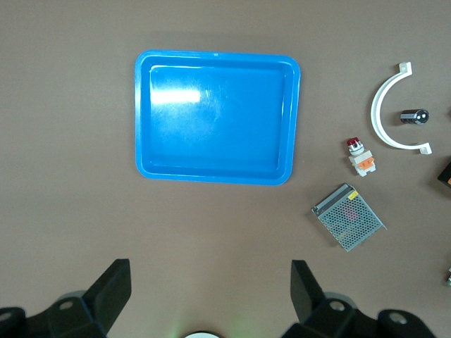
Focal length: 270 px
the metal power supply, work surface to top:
39 millimeters
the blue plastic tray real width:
336 millimeters
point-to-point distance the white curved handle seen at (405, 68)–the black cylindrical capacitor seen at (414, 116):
99 millimeters
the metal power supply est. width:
98 millimeters
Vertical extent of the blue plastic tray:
30 millimeters
